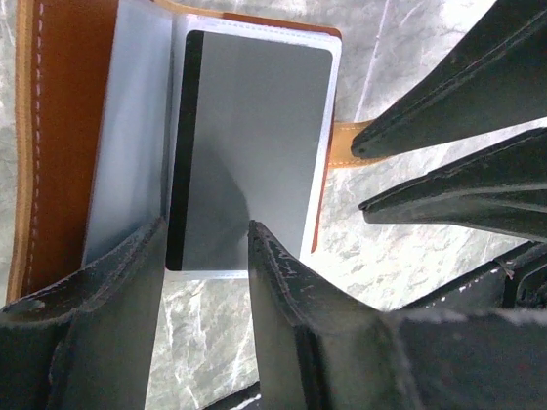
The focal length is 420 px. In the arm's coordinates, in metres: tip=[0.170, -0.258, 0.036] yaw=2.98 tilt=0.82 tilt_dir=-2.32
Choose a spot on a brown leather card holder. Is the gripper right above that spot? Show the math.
Brown leather card holder: at (61, 87)
Spot straight below the gripper: (200, 224)
Gap right in the picture ≈ -0.045 m
Gap up in the picture ≈ 0.048 m
Picture right, in the arm's axes = (cos(yaw), sin(yaw)) = (cos(2.98), sin(2.98)) = (-0.987, 0.161)
Picture up, in the arm's axes = (-sin(yaw), cos(yaw)) = (-0.161, -0.987)
Move = gap right × picture right + gap up × picture up = -0.045 × (-0.987, 0.161) + 0.048 × (-0.161, -0.987) = (0.037, -0.055) m
New position = tip + move = (0.170, -0.258) + (0.037, -0.055) = (0.207, -0.313) m
Length of the move = √(0.037² + (-0.055)²) = 0.066 m
Lined up (within 0.02 m)? 0.066 ≥ 0.02, so no
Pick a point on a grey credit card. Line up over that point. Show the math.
Grey credit card: at (251, 146)
Spot straight below the gripper: (200, 224)
Gap right in the picture ≈ 0.019 m
Gap up in the picture ≈ 0.027 m
Picture right, in the arm's axes = (cos(yaw), sin(yaw)) = (cos(2.98), sin(2.98)) = (-0.987, 0.161)
Picture up, in the arm's axes = (-sin(yaw), cos(yaw)) = (-0.161, -0.987)
Move = gap right × picture right + gap up × picture up = 0.019 × (-0.987, 0.161) + 0.027 × (-0.161, -0.987) = (-0.023, -0.024) m
New position = tip + move = (0.170, -0.258) + (-0.023, -0.024) = (0.147, -0.282) m
Length of the move = √((-0.023)² + (-0.024)²) = 0.033 m
Lined up already (within 0.02 m)? 0.033 ≥ 0.02, so no
